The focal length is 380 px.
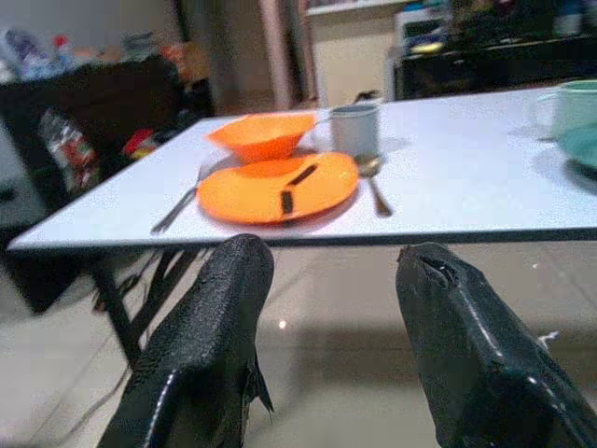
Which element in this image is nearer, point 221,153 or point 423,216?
point 423,216

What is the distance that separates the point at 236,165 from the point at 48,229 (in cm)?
28.9

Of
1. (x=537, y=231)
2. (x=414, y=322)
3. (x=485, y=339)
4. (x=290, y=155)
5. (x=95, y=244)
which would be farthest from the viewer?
(x=290, y=155)

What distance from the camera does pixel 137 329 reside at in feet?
2.153

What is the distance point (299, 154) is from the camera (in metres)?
0.652

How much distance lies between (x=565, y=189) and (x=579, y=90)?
0.622 ft

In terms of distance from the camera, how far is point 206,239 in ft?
1.447

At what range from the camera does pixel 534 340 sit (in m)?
0.063

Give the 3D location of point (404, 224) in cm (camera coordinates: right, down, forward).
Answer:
(11.3, -0.2, 42.5)

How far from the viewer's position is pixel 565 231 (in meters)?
0.377

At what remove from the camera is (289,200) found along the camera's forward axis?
1.615 feet

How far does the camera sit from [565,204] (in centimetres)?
41.8

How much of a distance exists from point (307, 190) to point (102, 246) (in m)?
0.272

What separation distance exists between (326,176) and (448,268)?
0.486m

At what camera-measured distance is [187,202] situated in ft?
1.786

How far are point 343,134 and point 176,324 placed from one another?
55.6 cm

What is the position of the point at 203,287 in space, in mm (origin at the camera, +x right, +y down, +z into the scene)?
(-18, 11, 71)

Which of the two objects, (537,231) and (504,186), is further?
(504,186)

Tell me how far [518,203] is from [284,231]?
268 millimetres

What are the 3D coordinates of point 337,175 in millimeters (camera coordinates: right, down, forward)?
(49, -72, 548)

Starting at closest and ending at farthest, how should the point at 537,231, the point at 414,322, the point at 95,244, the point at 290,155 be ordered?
the point at 414,322 → the point at 537,231 → the point at 95,244 → the point at 290,155

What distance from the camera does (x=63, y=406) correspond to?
3.485 feet

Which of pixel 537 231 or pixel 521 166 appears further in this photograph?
pixel 521 166
